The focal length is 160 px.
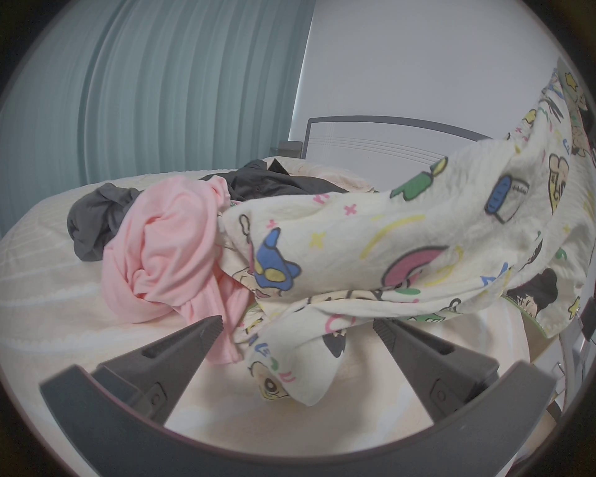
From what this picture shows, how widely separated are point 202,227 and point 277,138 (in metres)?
1.637

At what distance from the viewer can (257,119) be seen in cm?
120.7

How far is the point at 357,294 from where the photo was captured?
0.267 ft

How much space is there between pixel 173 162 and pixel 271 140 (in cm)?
90.6

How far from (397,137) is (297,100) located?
43.16 inches

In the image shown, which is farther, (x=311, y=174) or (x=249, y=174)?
(x=311, y=174)

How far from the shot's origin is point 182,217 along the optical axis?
0.105 metres

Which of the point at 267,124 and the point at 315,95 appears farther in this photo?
the point at 267,124

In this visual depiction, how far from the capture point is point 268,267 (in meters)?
0.101

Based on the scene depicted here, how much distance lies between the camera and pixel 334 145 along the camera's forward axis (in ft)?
3.258

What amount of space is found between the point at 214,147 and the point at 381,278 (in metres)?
1.455

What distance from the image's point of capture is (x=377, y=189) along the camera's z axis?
824 millimetres

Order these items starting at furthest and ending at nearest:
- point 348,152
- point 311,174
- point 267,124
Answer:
point 267,124 > point 348,152 > point 311,174

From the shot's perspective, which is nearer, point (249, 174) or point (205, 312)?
point (205, 312)

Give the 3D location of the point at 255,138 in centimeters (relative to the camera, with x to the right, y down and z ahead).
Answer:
(-37.9, -90.4, 130.2)

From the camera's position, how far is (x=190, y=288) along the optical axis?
0.095 metres

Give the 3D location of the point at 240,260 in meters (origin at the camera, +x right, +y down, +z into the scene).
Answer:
(-0.049, 0.019, 0.133)

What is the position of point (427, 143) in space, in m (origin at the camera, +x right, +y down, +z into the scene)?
(0.618, -0.444, 0.557)

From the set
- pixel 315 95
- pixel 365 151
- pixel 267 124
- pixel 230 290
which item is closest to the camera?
pixel 230 290

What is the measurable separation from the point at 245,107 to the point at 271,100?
0.873ft

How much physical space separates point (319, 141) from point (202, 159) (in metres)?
0.926

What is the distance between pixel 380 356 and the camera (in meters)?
0.112

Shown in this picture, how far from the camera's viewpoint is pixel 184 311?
94 millimetres
